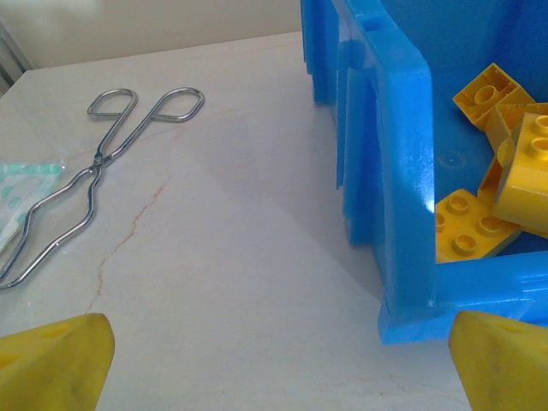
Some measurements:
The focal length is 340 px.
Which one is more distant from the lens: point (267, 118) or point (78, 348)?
That's point (267, 118).

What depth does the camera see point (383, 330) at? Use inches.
That's 4.7 inches.

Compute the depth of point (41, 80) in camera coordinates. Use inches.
Estimated at 14.3 inches.

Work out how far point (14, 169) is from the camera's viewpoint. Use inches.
Approximately 9.9 inches.

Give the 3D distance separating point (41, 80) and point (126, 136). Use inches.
Roughly 7.0 inches.

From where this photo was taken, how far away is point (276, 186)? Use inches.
It's 8.6 inches away.

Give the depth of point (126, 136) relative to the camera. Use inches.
The depth is 10.8 inches.

